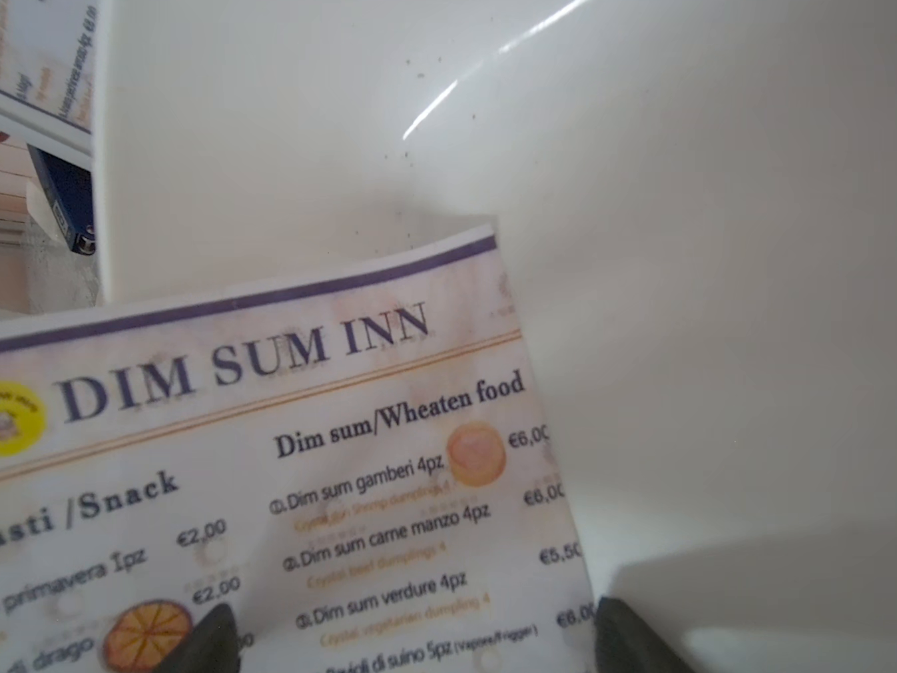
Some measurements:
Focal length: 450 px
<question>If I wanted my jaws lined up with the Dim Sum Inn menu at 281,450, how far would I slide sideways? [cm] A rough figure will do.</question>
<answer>left: 3</answer>
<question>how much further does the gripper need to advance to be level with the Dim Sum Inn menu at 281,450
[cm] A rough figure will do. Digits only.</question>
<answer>2</answer>
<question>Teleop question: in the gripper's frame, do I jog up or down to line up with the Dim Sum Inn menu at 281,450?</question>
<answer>up</answer>
